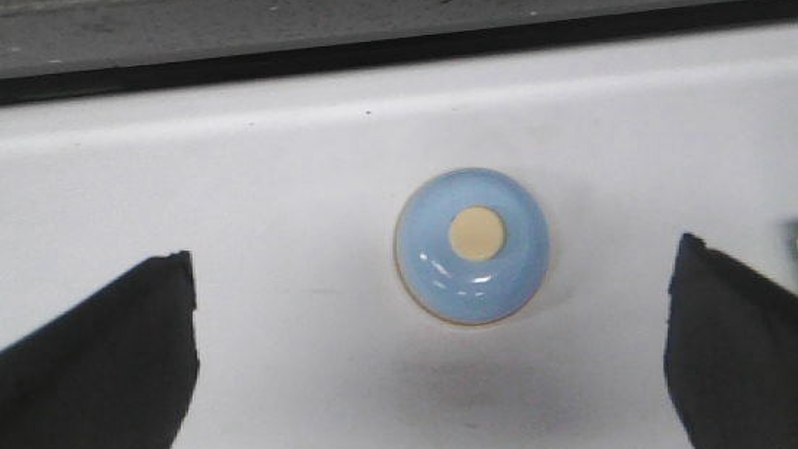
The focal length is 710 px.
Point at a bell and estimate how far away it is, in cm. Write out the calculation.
Location: (472, 245)
Edge pixels: (471, 168), (471, 325)
Span in pixels = 325 - 168 = 157 px
Actual span ~ 5.8 cm
Depth = focal length * actual span / span in pixels = 710 * 5.8 / 157 = 26.2 cm
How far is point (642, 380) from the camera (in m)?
0.280
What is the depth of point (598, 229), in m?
0.297
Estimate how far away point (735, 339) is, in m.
0.091
